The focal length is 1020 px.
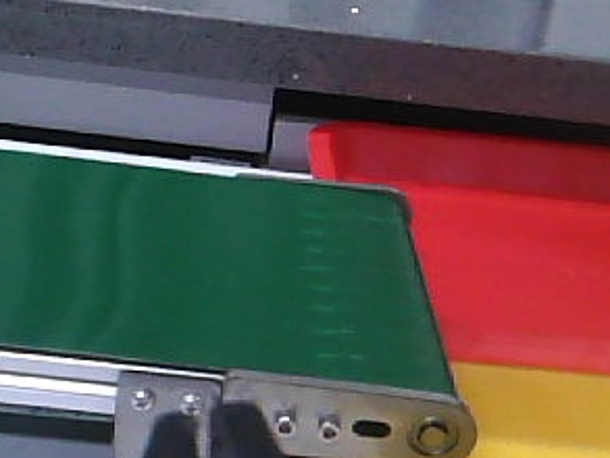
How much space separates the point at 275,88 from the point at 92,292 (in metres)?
0.304

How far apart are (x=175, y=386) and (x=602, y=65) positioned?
1.249ft

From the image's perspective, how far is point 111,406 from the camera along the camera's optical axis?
0.327 m

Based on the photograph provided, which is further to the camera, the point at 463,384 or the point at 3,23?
the point at 3,23

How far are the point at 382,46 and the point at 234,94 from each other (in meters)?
0.096

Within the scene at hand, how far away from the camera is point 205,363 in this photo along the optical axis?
32.8cm

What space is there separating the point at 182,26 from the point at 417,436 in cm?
33.6

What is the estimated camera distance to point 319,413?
0.326m

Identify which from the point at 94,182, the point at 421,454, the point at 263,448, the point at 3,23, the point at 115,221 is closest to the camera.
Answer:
the point at 263,448

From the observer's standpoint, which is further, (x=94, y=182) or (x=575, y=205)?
(x=575, y=205)

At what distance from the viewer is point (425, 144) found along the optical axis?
2.081 feet

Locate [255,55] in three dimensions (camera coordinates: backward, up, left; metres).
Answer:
(-0.601, 0.102, 0.029)

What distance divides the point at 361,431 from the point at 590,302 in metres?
0.247

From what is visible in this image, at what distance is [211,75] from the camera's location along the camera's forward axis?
607 mm

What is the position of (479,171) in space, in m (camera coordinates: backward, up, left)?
(-0.643, 0.035, -0.106)

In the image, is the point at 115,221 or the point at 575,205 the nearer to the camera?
the point at 115,221

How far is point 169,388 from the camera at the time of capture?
0.324 metres

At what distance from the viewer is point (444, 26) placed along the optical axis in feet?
2.079

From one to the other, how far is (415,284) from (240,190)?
0.095 metres

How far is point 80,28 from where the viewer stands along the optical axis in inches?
23.30

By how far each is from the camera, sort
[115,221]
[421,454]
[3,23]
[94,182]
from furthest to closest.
[3,23] → [94,182] → [115,221] → [421,454]

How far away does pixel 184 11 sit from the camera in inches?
23.41

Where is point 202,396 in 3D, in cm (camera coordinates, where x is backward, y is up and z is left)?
(-32.5, -5.3, 3.2)
